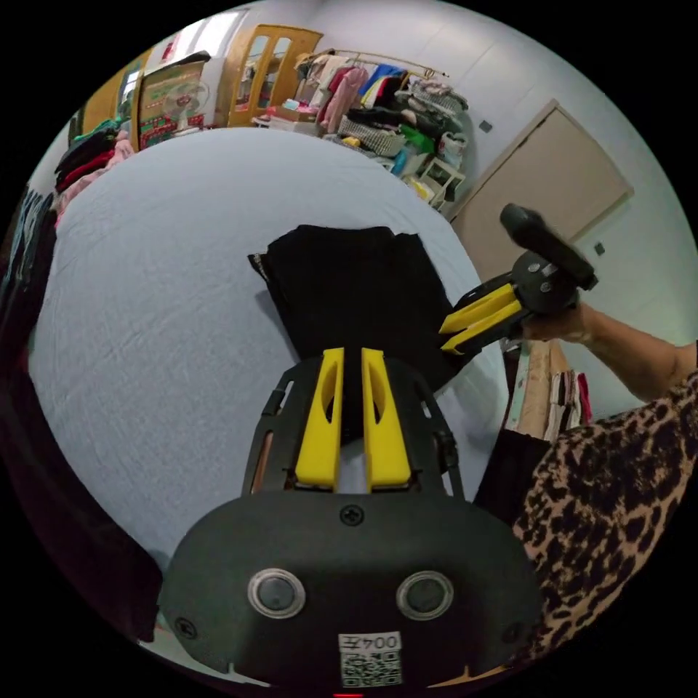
The distance from the camera to the point at (255, 219) is 27.4 centimeters.
Checking the point at (243, 349) against the point at (515, 387), the farther from the camera turns out to be the point at (515, 387).
Measured from the camera, the point at (512, 382) is 131.0 centimeters away.
The distance between the camera and the point at (416, 176) comes out to 145.4 centimeters.
The distance between the camera and the point at (371, 176) comes out to 46.5 centimeters.
The distance between the camera and the point at (326, 209) comes out to 33.8 centimeters.
